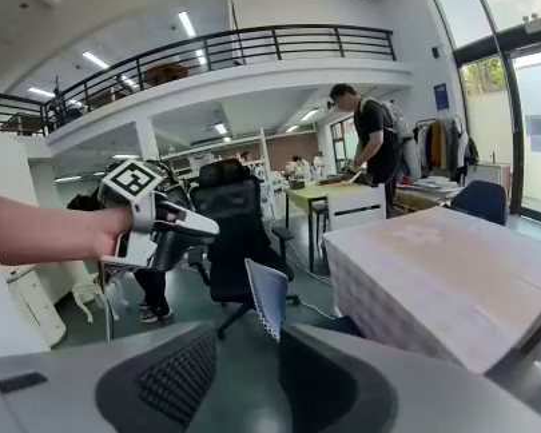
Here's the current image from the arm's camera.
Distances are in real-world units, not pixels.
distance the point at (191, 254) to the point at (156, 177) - 1.0 m
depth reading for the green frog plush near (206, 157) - can't see any green frog plush
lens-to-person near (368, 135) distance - 1.7 m
